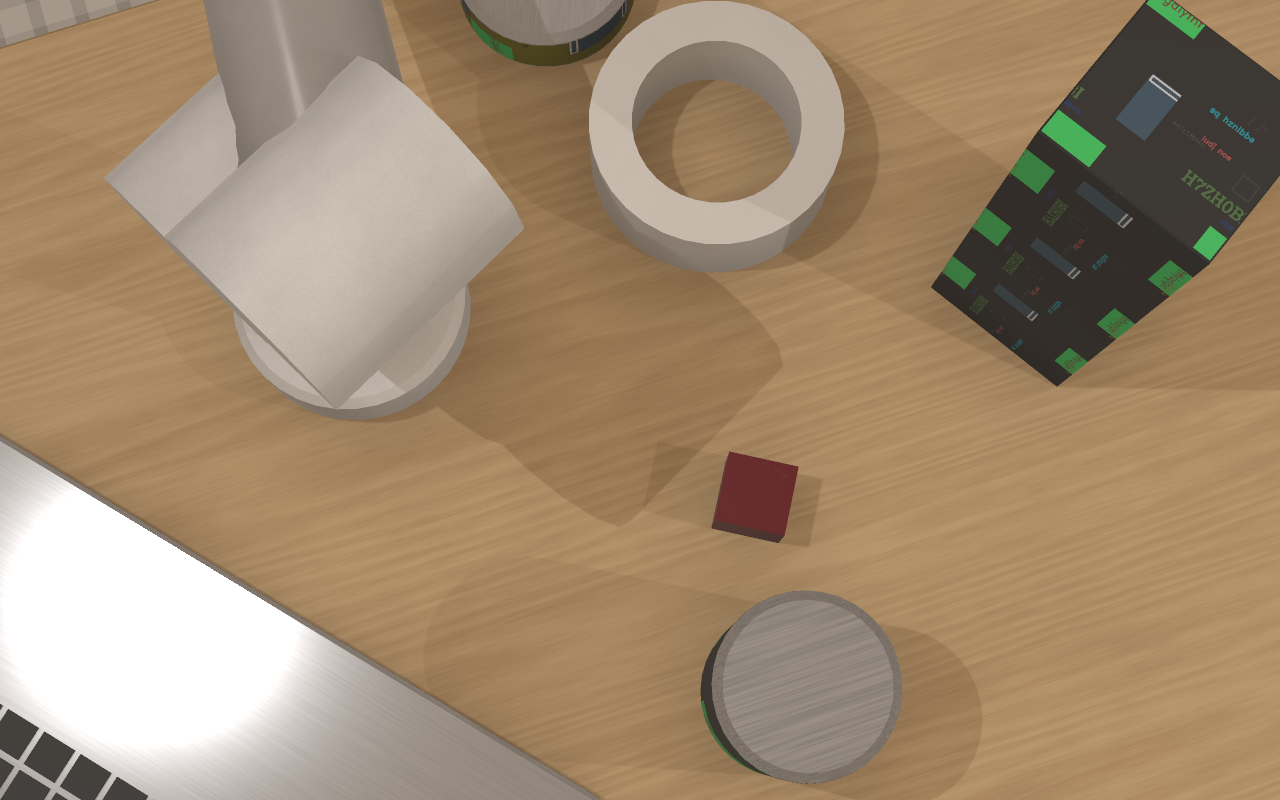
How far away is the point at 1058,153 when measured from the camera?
611 millimetres

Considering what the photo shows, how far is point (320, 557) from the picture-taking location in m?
0.80

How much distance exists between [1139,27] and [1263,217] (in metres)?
0.25

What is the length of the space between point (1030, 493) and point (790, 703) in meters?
0.19

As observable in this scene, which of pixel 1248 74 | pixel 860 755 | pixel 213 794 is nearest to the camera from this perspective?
pixel 1248 74

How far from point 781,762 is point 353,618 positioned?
221 millimetres

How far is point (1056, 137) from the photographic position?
60.7 centimetres

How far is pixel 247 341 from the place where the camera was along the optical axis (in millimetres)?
779

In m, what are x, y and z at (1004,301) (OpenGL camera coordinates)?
(0.159, 0.043, -0.768)

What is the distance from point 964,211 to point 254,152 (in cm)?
38.0

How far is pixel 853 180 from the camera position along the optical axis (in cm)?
83.0

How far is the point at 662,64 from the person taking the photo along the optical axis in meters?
0.80

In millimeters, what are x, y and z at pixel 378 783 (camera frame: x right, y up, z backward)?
(-114, -167, -765)

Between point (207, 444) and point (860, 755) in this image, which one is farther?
point (207, 444)

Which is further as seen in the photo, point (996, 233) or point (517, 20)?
point (517, 20)

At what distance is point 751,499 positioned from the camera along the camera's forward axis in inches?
30.32

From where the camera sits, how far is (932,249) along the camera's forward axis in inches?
32.46
